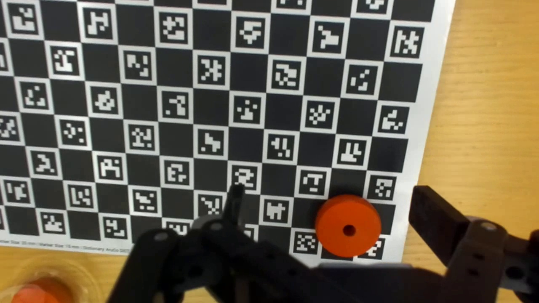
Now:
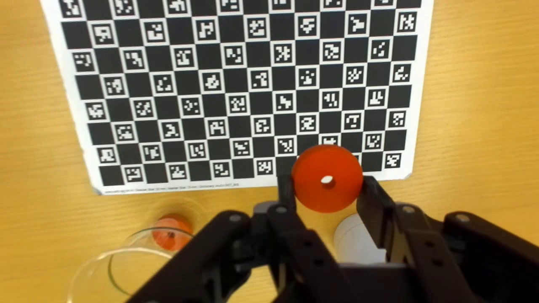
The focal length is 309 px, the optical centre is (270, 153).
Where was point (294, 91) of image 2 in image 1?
[225, 127]
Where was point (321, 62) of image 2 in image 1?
[268, 90]
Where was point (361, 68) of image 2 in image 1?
[330, 105]
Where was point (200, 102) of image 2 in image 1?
[87, 127]
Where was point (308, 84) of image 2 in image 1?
[247, 120]
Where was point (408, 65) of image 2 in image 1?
[405, 109]
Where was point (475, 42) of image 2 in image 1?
[512, 86]
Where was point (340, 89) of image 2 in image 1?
[296, 133]
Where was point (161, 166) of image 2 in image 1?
[29, 212]
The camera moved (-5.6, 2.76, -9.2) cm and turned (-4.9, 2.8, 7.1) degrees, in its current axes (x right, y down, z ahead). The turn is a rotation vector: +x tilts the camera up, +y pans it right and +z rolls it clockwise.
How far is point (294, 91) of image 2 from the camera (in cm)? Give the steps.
In image 1: (225, 127)
Lens distortion: small
Without the rotation = (225, 127) rotated by (4.9, -2.8, -7.1) degrees = (204, 107)
Shift in x = 204 - 294 = -90 px
Pixels from centre = 204 - 270 = -66 px
Depth = (focal length · move right - pixels from centre · move ahead) / shift = (309 · (-5.6) - (-66) · (-9.2)) / (-90) = (-1730.4 - 607.2) / (-90) = -2337.6 / (-90) = 26.0 cm
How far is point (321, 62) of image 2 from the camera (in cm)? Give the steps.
In image 1: (268, 90)
Lens distortion: small
Without the rotation = (268, 90) rotated by (4.9, -2.8, -7.1) degrees = (243, 64)
Shift in x = 243 - 321 = -78 px
Pixels from centre = 243 - 270 = -27 px
Depth = (focal length · move right - pixels from centre · move ahead) / shift = (309 · (-5.6) - (-27) · (-9.2)) / (-78) = (-1730.4 - 248.4) / (-78) = -1978.8 / (-78) = 25.4 cm
